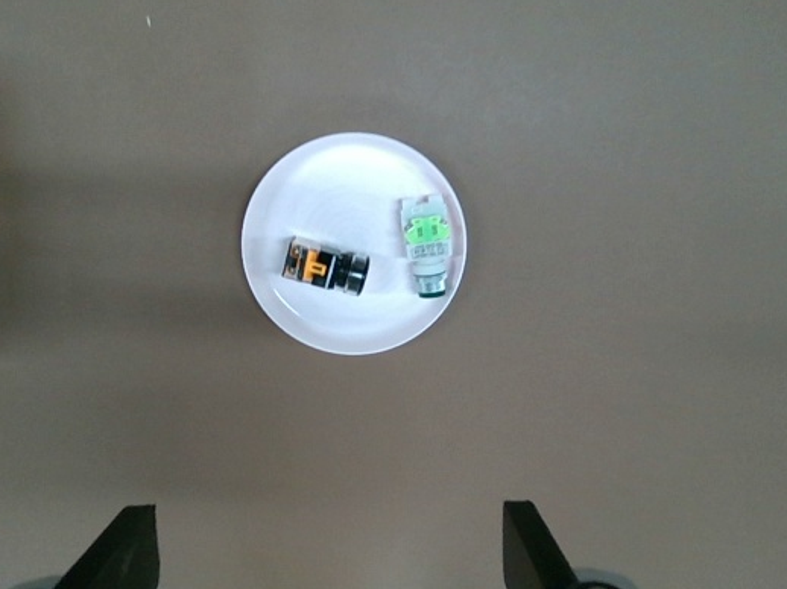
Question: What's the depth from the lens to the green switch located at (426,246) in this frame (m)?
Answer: 0.469

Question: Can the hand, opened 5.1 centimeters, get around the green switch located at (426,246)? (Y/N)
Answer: Y

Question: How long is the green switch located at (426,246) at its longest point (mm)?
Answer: 81

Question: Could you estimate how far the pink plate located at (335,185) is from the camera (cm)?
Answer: 47.7

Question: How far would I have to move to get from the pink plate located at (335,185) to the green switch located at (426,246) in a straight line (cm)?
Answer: 8.9

